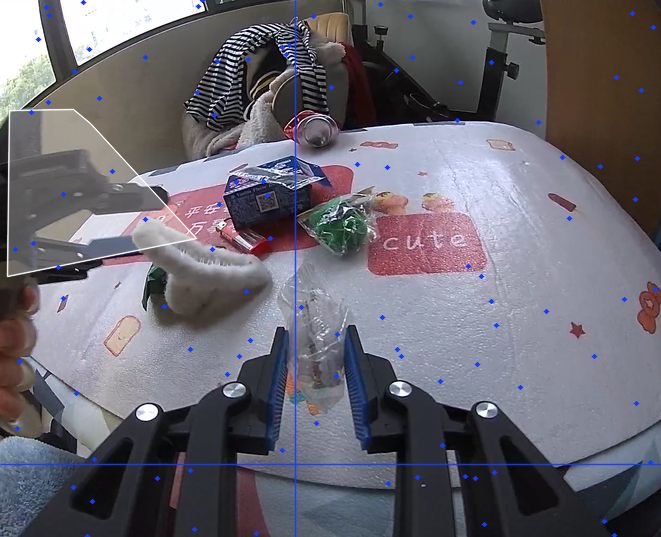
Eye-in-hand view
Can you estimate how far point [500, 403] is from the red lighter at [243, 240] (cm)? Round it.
25
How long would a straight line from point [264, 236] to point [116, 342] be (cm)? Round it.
18
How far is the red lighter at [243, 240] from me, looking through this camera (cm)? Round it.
27
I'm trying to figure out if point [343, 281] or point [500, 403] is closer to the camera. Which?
point [500, 403]
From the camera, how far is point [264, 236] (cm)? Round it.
28
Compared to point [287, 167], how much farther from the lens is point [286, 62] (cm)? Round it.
35
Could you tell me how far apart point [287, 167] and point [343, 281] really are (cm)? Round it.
15
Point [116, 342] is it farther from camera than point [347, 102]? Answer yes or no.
No.
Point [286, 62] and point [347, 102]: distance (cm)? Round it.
25
